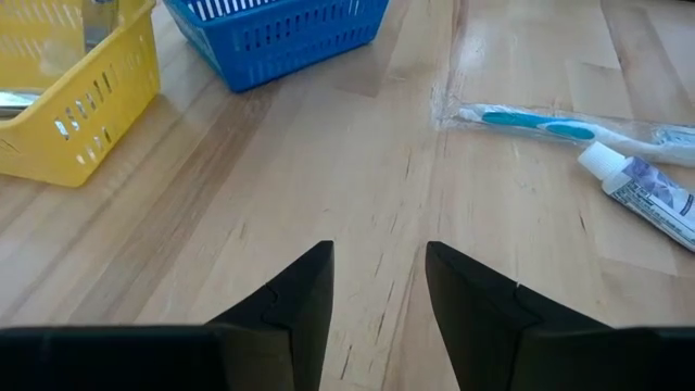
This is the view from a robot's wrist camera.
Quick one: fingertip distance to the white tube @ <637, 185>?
Distance is 7 in.
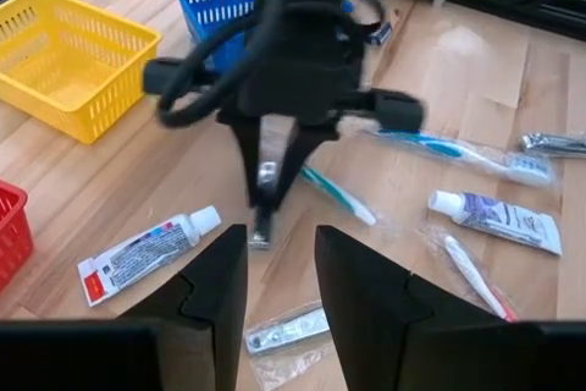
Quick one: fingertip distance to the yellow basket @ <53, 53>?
Distance is 15 in.
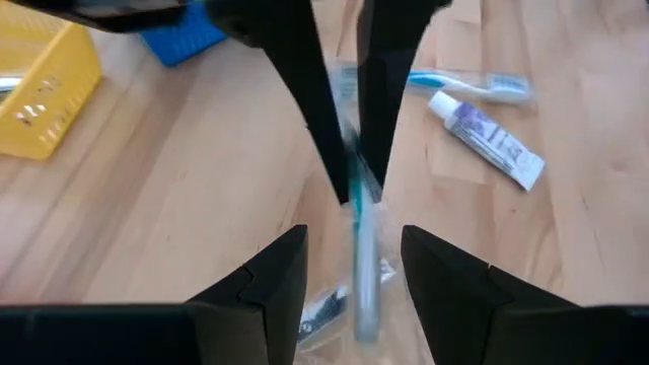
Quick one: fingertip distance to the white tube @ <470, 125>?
Distance is 7 in.
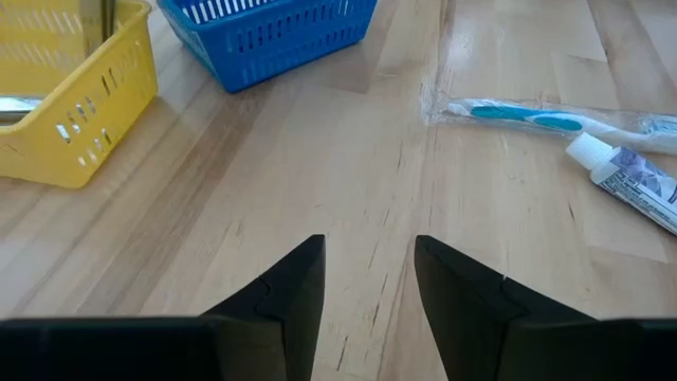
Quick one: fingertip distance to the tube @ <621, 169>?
Distance is 7 in.
